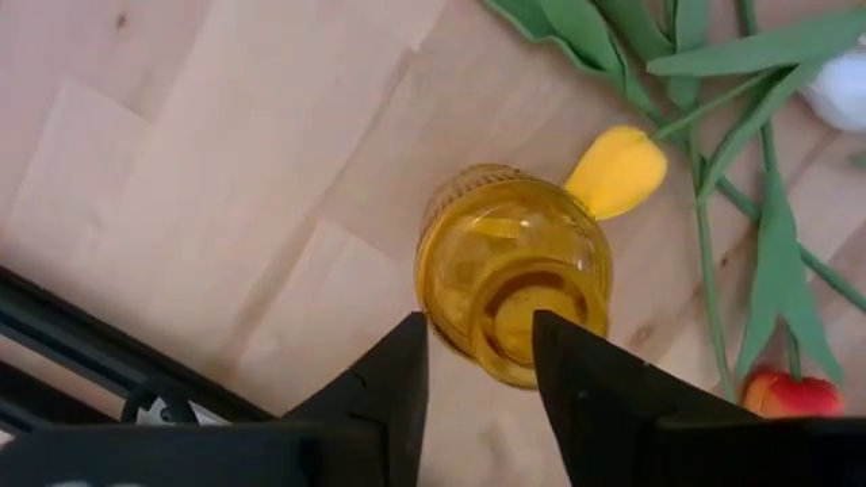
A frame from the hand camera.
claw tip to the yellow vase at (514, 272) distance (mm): 16
